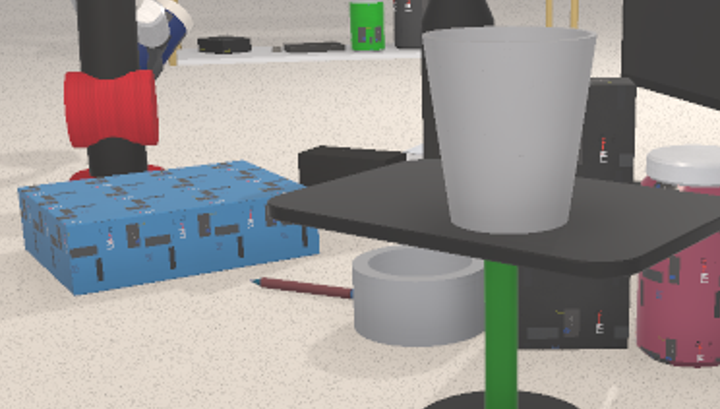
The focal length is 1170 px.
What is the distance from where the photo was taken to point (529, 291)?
2.586ft

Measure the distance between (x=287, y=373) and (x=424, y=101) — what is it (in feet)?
1.631

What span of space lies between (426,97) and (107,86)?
320mm

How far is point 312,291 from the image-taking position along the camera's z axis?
937mm

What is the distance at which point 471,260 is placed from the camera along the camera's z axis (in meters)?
0.855

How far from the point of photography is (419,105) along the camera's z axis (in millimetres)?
1891

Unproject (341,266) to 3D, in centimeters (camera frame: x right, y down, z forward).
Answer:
(-1.6, 5.4, 101.6)

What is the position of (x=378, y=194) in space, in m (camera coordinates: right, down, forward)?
(0.010, -0.005, 0.655)

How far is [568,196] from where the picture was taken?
573 mm

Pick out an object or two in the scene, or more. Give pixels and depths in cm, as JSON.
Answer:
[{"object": "cup", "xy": [510, 121], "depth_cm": 54.4}]

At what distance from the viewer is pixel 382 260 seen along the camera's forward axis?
34.57 inches

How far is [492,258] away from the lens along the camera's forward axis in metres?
0.546

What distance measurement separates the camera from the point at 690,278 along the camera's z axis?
734 mm
